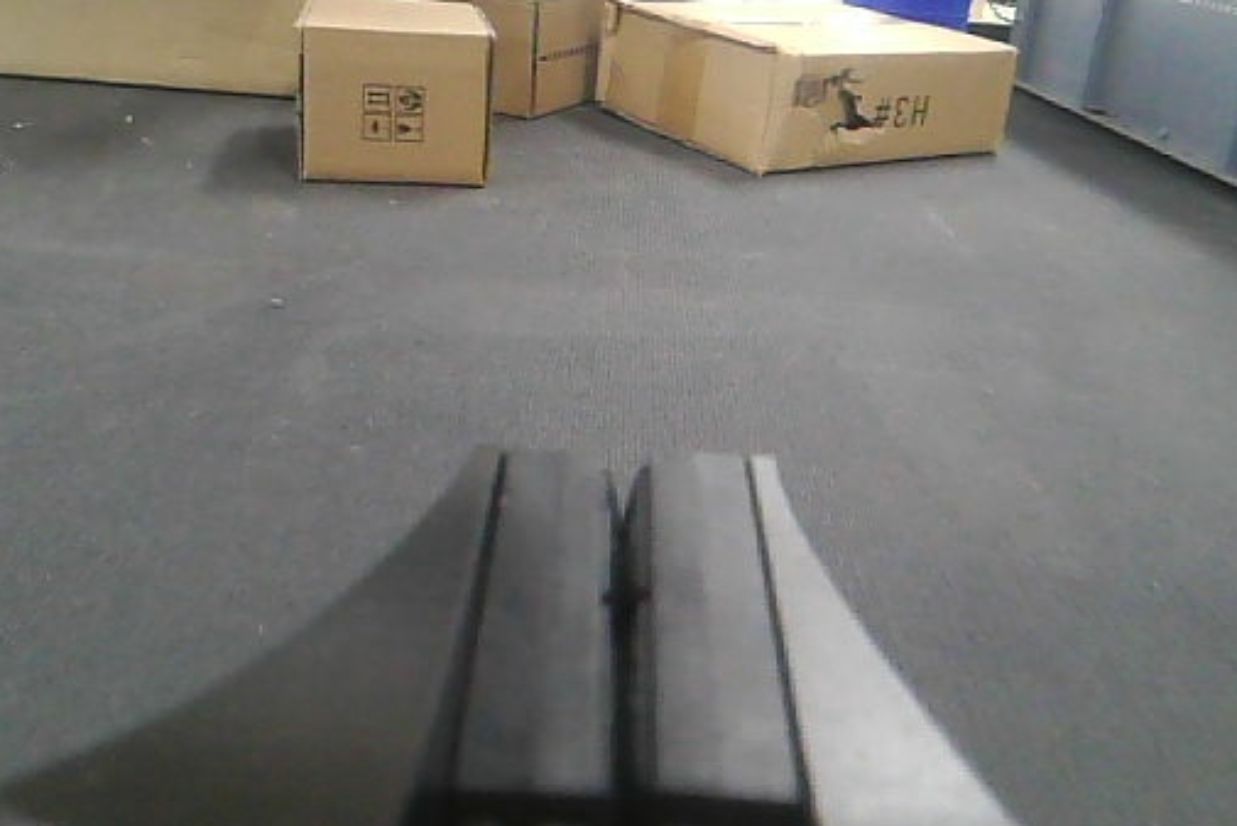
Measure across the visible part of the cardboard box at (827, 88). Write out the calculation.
True span ≈ 32.1 cm
Edges: (598, 88), (1010, 88)
Span in the image = 1010 − 598 = 412 px
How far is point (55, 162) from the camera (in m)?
0.737
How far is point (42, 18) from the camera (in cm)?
90.9
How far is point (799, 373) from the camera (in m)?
0.529
